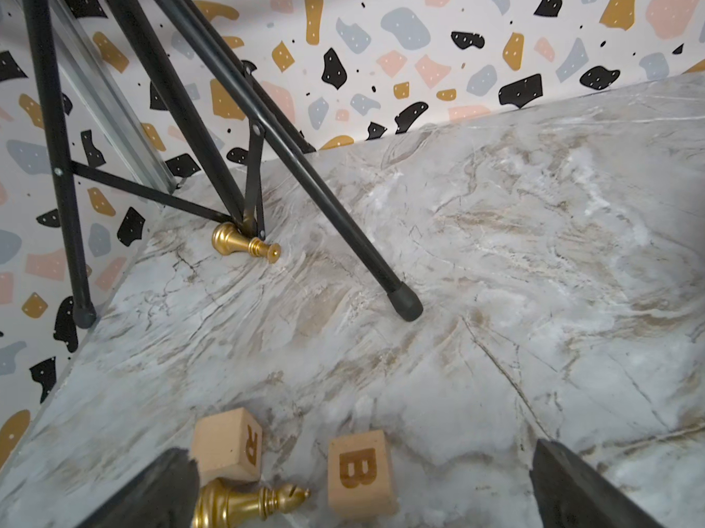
the tripod seen at 271,129 lateral displacement from the fingertips: left by 0.055 metres
forward gripper travel left to the small wooden cube seen at 361,475: 0.045 metres
tool tip to the tripod seen at 271,129 along axis: 0.155 metres
finger alignment to the small wooden cube seen at 361,475: left by 0.001 metres / down by 0.073 metres
wrist-cam vertical offset from the tool axis to the tripod seen at 271,129: up by 0.062 metres
